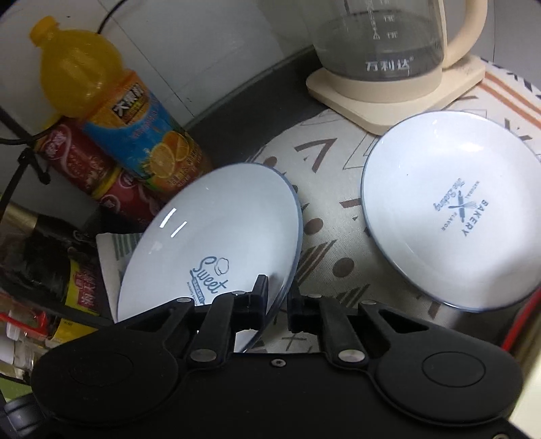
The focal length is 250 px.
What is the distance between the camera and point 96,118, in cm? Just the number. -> 17.2
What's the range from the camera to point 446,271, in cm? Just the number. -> 15.3
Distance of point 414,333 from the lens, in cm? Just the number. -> 6.1
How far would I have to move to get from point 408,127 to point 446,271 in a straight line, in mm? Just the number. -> 126
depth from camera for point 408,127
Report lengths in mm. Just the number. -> 191
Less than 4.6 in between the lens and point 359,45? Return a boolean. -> False
